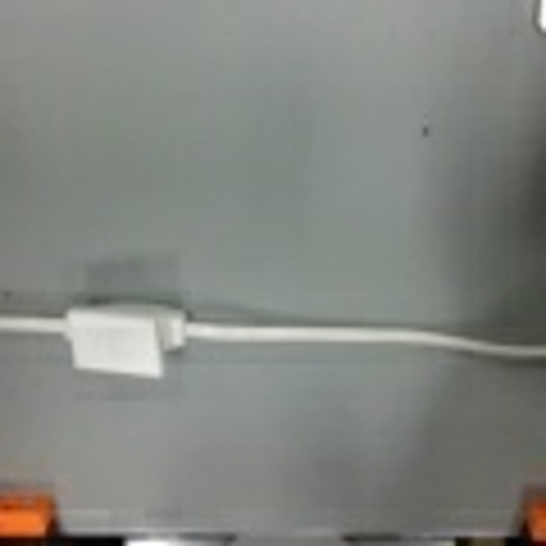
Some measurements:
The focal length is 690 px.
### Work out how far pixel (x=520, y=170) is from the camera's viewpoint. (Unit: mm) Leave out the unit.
317

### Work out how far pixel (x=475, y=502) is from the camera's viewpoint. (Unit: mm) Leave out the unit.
386

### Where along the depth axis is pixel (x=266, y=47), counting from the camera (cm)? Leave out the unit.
29.7

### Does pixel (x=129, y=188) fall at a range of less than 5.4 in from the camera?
no

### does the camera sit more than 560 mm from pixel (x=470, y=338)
no

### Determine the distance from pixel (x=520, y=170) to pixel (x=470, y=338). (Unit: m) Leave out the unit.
0.085

